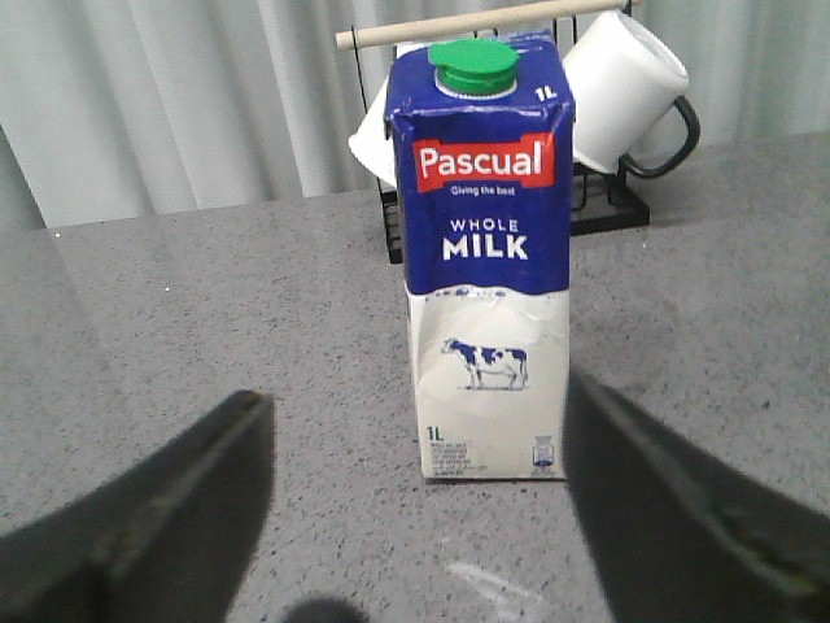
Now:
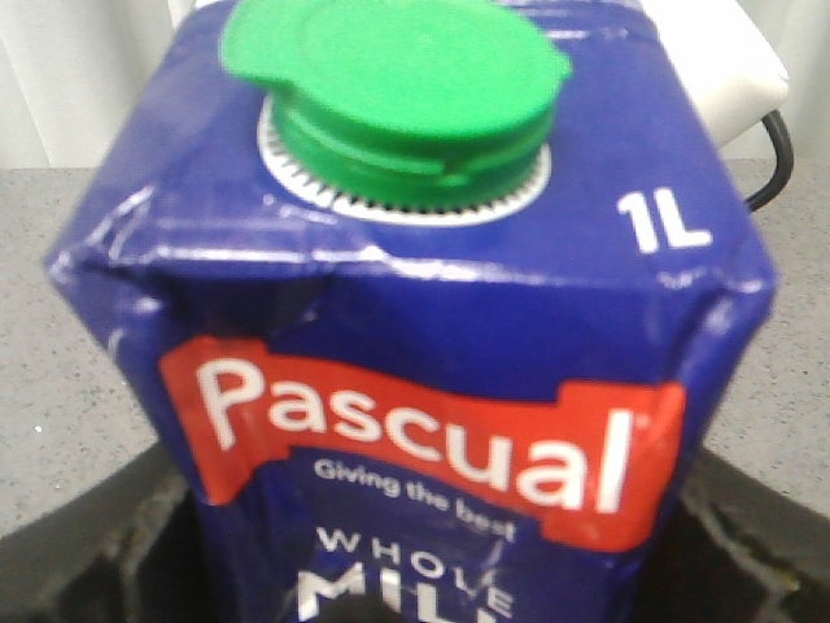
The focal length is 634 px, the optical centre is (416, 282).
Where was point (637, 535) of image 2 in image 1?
[548, 178]
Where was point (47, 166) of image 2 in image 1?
[205, 209]
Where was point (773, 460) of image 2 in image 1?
[720, 305]
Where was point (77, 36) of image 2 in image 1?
[226, 114]
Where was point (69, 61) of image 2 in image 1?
[221, 132]
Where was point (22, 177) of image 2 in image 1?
[191, 216]
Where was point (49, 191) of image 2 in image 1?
[213, 222]
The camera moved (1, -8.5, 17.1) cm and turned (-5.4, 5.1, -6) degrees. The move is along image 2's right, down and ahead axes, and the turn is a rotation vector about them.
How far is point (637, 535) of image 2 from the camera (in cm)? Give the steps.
Match in image 1: (548, 178)
Lens distortion: small
Corrected for the turn = (548, 178) rotated by (5.4, -5.1, 6) degrees = (505, 129)
Parallax in y = 129 - 535 = -406 px
Pixels from centre = 129 - 282 = -153 px
Depth = (focal length · move down - pixels from centre · move ahead) / parallax = (634 · (-8.5) - (-153) · 17.1) / (-406) = (-5389 - (-2616.3)) / (-406) = -2772.7 / (-406) = 6.8 cm
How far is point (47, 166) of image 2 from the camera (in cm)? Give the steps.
Match in image 1: (205, 209)
Lens distortion: small
Corrected for the turn = (205, 209) rotated by (5.4, -5.1, 6) degrees = (149, 118)
Parallax in x = 149 - 47 = 102 px
Pixels from centre = 149 - 416 = -267 px
Depth = (focal length · move right - pixels from centre · move ahead) / parallax = (634 · 1 - (-267) · 17.1) / 102 = (634 - (-4565.7)) / 102 = 5199.7 / 102 = 51.0 cm
